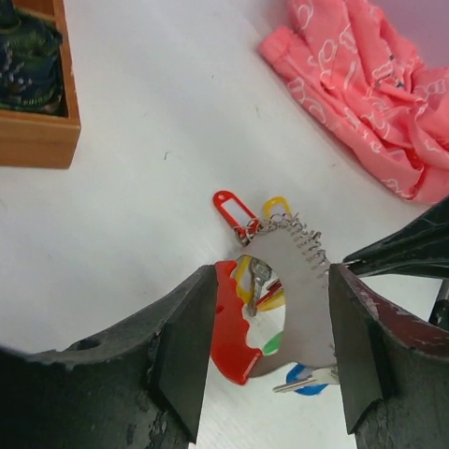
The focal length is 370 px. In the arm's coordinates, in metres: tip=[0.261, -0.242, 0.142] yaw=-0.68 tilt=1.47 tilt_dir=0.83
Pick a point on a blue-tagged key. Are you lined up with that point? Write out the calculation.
Blue-tagged key: pixel (303, 379)
Where the gripper would land if lowered straight down: (169, 342)
Offset right in the image ≈ 0.038 m
Offset up in the image ≈ -0.034 m
Image right, in the arm's axes = (cos(yaw), sin(yaw)) = (cos(-0.68), sin(-0.68)) = (0.778, -0.629)
Image up, in the arm's axes = (-sin(yaw), cos(yaw)) = (0.629, 0.778)
Move = offset right × image right + offset up × image up = 0.038 × (0.778, -0.629) + (-0.034) × (0.629, 0.778) = (0.008, -0.050) m
Target = tip + move = (0.261, -0.242) + (0.008, -0.050) = (0.269, -0.292) m
Length of the move = √(0.008² + (-0.050)²) = 0.051 m
Lined up (within 0.02 m)? 0.051 ≥ 0.02, so no
